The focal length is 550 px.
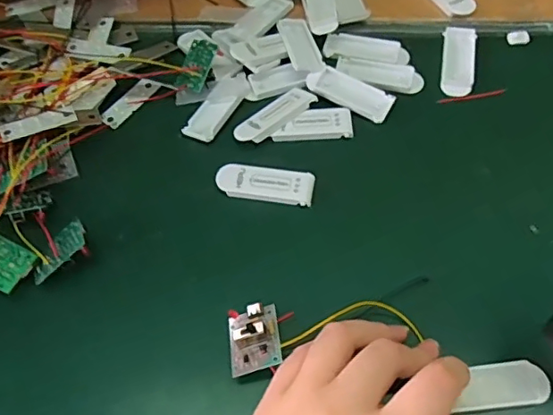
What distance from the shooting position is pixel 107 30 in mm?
394

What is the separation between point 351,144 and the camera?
343 mm

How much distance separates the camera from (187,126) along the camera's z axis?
35.1 cm

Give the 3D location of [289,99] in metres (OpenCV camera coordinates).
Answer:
(0.009, -0.070, 0.353)

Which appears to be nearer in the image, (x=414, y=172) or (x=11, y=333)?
(x=11, y=333)

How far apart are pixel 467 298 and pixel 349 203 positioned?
87mm

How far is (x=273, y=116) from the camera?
1.134 feet

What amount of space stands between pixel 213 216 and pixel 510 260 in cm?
17.1

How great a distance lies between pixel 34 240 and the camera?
308 millimetres

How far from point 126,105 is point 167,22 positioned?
7.8cm

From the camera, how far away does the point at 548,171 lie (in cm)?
32.3

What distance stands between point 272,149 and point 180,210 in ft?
0.23

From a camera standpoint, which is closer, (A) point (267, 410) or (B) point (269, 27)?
(A) point (267, 410)

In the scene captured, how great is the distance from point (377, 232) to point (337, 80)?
104 mm

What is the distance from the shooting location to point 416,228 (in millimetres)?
326

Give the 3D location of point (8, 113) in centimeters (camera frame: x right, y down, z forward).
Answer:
(-17.1, -6.0, 34.6)

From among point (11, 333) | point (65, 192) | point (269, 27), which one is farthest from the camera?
point (269, 27)

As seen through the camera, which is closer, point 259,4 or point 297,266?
point 297,266

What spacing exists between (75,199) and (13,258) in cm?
4.9

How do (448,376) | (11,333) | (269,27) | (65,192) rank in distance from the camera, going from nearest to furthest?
(448,376) < (11,333) < (65,192) < (269,27)

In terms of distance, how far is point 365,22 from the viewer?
39.1 centimetres

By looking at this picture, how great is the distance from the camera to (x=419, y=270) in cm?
32.4

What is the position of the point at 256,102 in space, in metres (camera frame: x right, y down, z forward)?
(-0.013, -0.070, 0.361)
